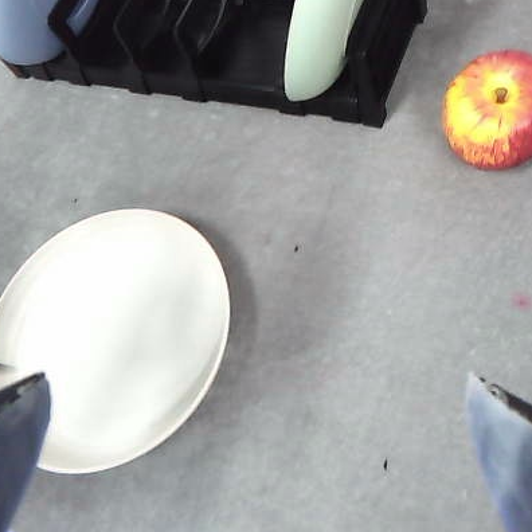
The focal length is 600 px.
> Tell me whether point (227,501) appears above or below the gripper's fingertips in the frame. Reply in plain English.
Point (227,501) appears below the gripper's fingertips in the frame.
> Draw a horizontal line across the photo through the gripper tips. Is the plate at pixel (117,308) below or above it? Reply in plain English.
The plate at pixel (117,308) appears above the gripper tips in the photo.
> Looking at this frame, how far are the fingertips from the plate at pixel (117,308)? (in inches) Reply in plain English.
The gap is 14.2 inches.
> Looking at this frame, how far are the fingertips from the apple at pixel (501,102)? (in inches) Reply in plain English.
The gap is 12.3 inches.
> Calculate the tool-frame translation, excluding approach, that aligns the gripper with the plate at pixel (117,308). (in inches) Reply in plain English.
Move the gripper 4.7 inches left and 4.9 inches down.
